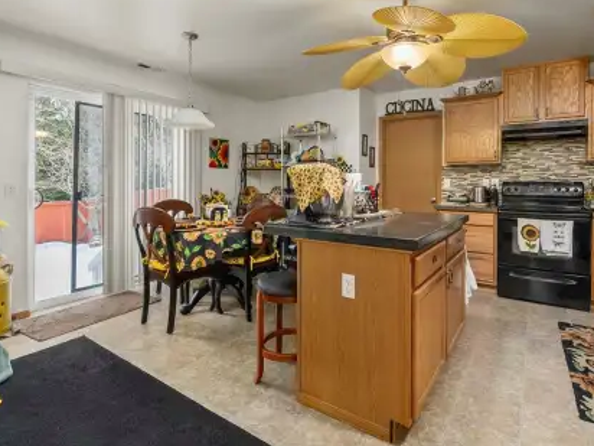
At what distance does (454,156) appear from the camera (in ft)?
12.6

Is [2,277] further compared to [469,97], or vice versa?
[469,97]

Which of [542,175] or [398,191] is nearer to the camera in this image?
[542,175]

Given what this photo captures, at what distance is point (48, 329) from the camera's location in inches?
117

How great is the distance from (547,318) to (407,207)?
87.0 inches

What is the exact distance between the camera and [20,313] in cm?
323

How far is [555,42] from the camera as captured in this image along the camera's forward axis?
112 inches

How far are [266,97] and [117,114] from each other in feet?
6.96

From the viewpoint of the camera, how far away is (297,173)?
1.85 meters

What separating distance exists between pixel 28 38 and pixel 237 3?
2008 millimetres

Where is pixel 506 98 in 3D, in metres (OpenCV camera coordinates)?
(2.20, -1.31, 3.42)

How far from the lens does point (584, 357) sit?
223cm

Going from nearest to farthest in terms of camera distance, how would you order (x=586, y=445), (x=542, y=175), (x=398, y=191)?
(x=586, y=445) < (x=542, y=175) < (x=398, y=191)

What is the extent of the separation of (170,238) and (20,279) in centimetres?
160

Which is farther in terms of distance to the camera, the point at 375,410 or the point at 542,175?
the point at 542,175

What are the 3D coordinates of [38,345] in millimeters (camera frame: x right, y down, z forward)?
(-1839, 862, 2712)

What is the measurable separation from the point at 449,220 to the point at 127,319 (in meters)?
2.71

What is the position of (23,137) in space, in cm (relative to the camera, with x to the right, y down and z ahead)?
(-233, -75, 313)

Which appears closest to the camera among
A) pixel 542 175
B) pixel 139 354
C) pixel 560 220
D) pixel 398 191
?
pixel 139 354

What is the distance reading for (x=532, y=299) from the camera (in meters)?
3.24

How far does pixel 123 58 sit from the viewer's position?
3581mm

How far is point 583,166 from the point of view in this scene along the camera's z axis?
3.44 meters

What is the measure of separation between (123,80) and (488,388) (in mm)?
4224
